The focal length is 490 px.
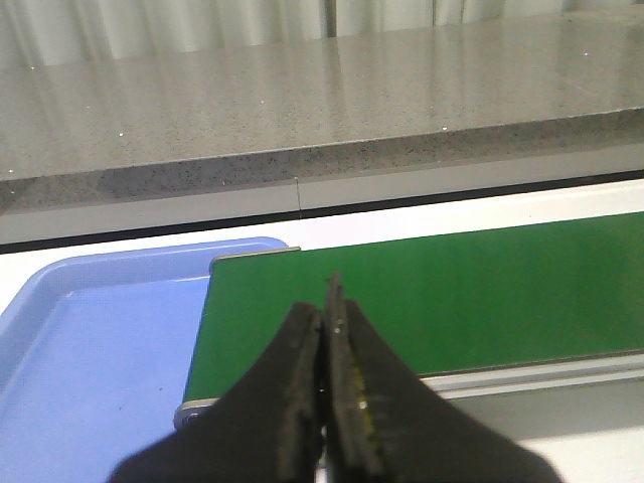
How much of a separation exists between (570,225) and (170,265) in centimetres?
38.6

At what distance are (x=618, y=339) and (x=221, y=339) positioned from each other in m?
0.260

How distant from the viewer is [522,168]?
1.977ft

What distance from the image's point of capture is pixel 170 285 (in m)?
0.520

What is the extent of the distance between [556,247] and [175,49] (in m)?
0.932

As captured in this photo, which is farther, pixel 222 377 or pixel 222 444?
pixel 222 377

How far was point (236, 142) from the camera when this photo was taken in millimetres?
605

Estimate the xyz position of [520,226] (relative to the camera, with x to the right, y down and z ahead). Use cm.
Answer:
(17.2, 0.7, 43.2)

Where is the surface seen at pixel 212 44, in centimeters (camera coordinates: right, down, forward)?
(-23.9, -37.9, 107.8)

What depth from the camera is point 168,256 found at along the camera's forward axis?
1.695 ft

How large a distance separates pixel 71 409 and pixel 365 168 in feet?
1.250

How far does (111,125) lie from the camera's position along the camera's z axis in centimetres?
70.2

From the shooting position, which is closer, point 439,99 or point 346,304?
point 346,304

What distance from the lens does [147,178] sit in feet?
1.897

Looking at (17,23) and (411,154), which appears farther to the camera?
(17,23)

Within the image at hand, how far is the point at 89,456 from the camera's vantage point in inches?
13.85

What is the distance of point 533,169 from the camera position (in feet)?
1.983

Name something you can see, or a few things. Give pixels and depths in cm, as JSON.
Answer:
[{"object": "blue tray", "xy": [91, 332], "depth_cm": 46.7}]
